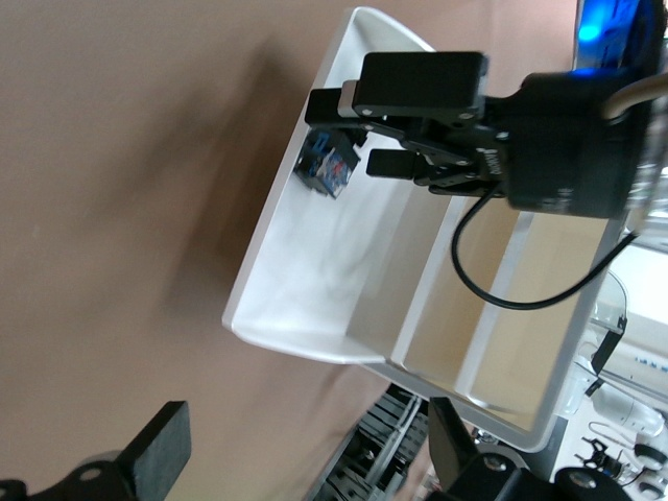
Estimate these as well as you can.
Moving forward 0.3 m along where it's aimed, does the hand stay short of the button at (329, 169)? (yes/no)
no
